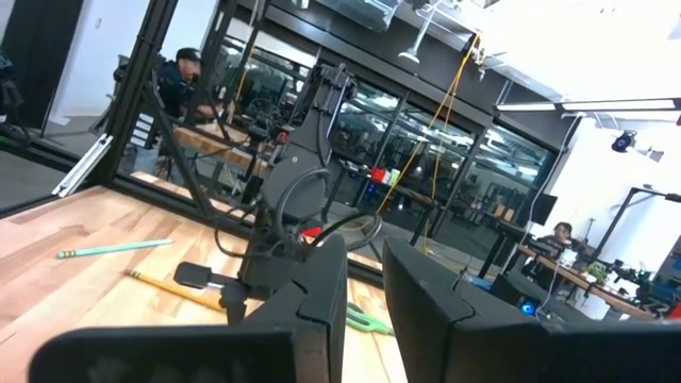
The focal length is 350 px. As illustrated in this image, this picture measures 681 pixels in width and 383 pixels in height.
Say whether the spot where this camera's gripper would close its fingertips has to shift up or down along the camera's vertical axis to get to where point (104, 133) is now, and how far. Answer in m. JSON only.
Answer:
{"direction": "up", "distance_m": 0.131}

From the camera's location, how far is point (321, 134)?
0.468 metres

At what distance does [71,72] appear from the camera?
2.934 metres

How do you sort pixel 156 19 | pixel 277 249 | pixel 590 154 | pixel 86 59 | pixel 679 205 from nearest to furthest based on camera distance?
1. pixel 277 249
2. pixel 156 19
3. pixel 86 59
4. pixel 679 205
5. pixel 590 154

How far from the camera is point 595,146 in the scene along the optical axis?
14.044ft

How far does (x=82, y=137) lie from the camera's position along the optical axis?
3.045 metres

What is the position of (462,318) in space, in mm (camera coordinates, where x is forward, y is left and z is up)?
(60, -22, -22)

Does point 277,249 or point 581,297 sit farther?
point 581,297

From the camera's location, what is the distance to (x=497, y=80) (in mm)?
4440

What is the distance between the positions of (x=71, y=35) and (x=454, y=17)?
3.517 metres

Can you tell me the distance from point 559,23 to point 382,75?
1.890 meters

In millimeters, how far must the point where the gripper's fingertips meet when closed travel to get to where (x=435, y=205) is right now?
4687

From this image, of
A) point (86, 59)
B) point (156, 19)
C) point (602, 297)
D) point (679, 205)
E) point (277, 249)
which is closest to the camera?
point (277, 249)

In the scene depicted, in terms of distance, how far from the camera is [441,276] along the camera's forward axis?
0.253ft

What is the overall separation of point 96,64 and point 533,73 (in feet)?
15.186

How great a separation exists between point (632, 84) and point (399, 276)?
456.2 cm

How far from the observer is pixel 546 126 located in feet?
14.988

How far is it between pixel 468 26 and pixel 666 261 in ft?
9.634

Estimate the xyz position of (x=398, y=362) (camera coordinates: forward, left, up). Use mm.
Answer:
(556, -97, -278)

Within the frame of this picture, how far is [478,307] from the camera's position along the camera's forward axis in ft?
0.208

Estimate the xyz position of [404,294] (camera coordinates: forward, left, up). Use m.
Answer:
(0.085, -0.016, -0.025)

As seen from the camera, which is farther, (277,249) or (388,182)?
(388,182)

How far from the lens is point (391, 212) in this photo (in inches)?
181.93

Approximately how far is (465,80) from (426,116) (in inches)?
26.85

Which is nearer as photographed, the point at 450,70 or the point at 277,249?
the point at 277,249

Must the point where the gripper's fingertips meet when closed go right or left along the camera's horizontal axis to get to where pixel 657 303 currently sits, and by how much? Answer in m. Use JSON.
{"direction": "right", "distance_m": 2.560}

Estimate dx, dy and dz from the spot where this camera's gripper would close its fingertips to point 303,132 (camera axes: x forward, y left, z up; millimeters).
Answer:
(353, 56, 95)
